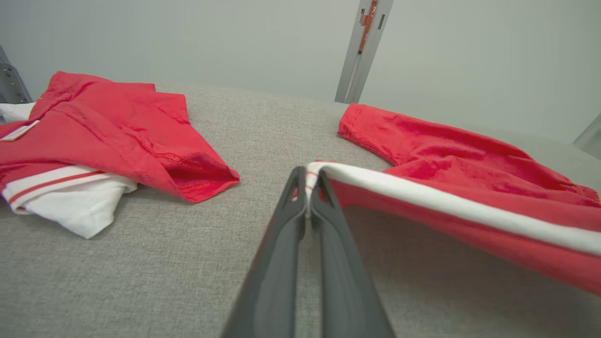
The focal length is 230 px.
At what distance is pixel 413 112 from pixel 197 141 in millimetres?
704

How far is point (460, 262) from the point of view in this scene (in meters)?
0.183

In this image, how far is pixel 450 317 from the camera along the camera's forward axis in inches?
5.98

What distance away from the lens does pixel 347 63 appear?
0.653 m

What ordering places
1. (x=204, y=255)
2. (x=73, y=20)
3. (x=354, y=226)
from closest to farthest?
(x=204, y=255), (x=354, y=226), (x=73, y=20)

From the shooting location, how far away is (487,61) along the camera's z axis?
64.4 cm

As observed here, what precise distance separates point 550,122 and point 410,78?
584 millimetres

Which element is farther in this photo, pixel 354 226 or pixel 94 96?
pixel 94 96

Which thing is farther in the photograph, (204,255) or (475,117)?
(475,117)

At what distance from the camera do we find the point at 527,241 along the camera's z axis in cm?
9.6

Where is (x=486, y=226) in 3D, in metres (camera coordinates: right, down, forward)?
(0.082, 0.029, 0.098)

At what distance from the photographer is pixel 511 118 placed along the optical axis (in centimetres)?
75.9

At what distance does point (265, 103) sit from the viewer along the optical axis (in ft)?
1.158

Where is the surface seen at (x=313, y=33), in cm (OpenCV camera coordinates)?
(3.6, -33.9, 60.2)

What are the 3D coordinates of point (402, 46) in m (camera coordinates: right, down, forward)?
(0.282, -0.314, 0.620)

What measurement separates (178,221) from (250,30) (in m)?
0.575

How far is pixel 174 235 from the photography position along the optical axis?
163 millimetres

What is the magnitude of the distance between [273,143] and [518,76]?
0.844m

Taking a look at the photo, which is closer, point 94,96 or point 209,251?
point 209,251

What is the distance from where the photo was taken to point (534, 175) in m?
0.260

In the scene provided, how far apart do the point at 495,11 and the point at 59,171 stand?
2.914ft

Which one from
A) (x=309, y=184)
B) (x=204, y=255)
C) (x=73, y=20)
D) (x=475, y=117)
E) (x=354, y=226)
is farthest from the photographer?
(x=475, y=117)

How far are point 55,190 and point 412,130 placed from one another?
364 mm
